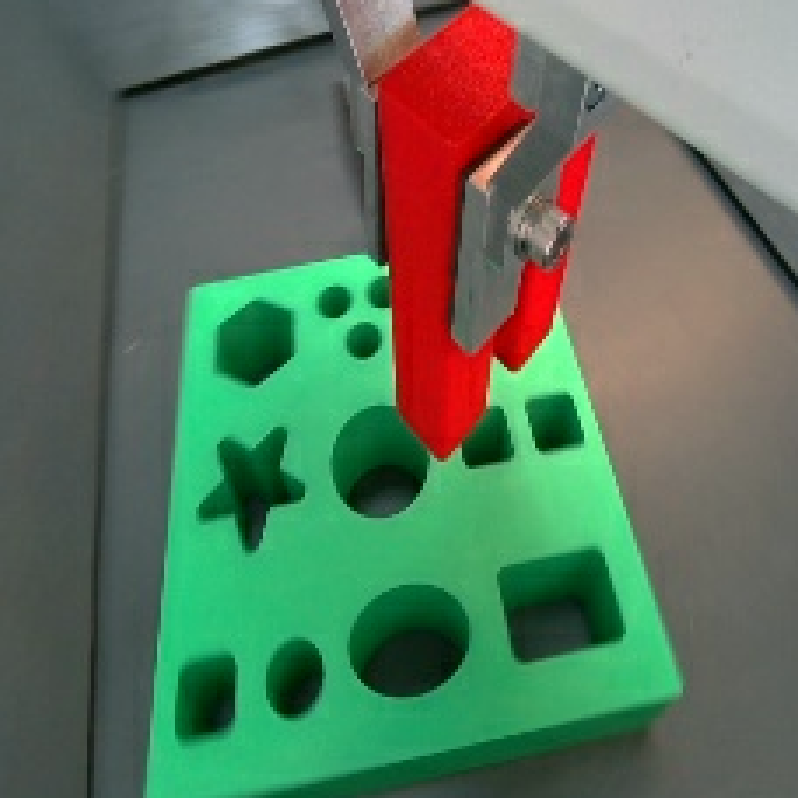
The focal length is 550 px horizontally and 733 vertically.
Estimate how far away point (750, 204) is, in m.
0.426
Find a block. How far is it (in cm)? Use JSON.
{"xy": [348, 610], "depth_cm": 25.6}
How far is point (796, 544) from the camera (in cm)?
30.9
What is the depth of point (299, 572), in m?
0.266
